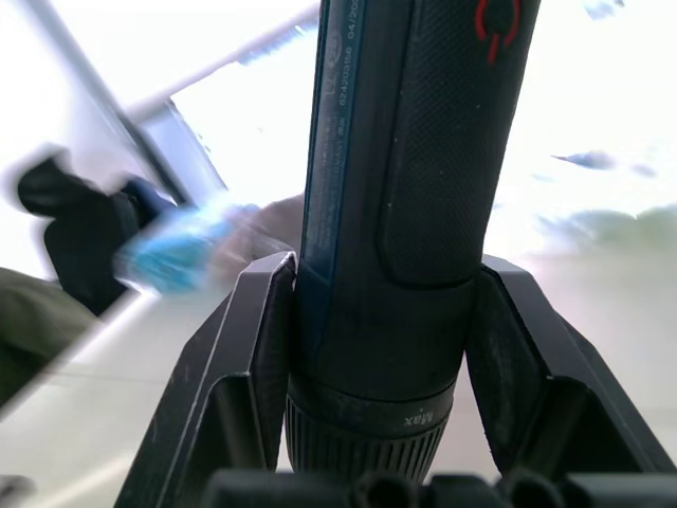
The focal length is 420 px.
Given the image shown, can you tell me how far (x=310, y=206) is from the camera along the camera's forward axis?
2.94 inches

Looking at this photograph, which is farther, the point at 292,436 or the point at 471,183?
the point at 292,436

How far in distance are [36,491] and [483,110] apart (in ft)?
1.680

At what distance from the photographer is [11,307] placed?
30.45 inches

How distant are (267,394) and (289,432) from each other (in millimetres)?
32

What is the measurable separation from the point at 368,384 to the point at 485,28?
0.062m

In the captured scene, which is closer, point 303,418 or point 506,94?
point 506,94

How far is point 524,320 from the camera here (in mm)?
67

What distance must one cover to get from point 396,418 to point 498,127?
55mm

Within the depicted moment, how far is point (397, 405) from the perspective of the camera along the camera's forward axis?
0.078 meters

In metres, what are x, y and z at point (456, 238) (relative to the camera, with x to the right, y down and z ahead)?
(0.020, -0.002, 0.070)

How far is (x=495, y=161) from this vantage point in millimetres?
67

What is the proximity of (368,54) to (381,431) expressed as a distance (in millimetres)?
67

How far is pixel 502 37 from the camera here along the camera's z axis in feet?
0.196

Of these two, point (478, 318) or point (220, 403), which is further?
point (478, 318)

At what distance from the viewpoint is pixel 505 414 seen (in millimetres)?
68

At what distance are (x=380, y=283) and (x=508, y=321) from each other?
0.073ft

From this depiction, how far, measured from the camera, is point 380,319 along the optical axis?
0.241 ft

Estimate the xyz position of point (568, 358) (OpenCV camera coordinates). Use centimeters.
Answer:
(3.5, 1.6, 6.1)

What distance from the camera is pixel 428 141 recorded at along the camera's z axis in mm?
63

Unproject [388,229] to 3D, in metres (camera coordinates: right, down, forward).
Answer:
(0.008, -0.004, 0.068)
